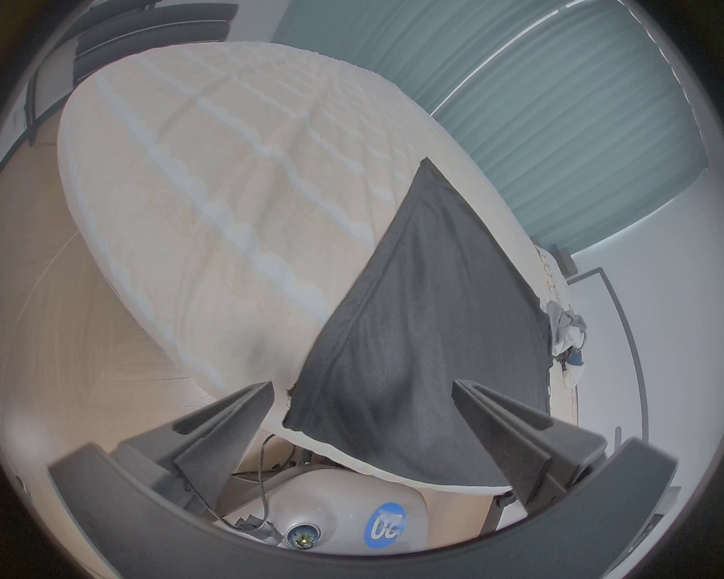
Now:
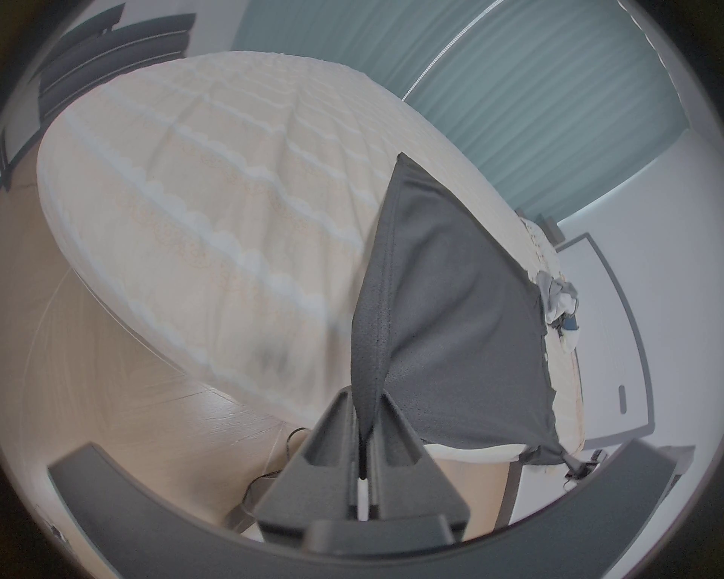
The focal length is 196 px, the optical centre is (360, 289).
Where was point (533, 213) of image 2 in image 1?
[548, 243]
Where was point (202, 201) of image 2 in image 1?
[205, 168]
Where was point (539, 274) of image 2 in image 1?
[550, 304]
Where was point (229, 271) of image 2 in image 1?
[215, 243]
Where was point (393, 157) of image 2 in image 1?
[416, 162]
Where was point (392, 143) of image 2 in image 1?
[416, 150]
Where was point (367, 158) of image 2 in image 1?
[388, 159]
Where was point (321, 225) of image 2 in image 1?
[328, 213]
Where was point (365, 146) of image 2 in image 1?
[388, 148]
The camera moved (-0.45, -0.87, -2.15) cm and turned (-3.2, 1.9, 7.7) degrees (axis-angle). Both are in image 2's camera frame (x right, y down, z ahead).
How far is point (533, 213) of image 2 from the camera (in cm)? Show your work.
In image 1: (548, 243)
Lens distortion: too large to triangulate
Depth ≈ 138.5 cm
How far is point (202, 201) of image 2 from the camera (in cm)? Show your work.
In image 1: (205, 168)
Lens distortion: too large to triangulate
Depth ≈ 11.6 cm
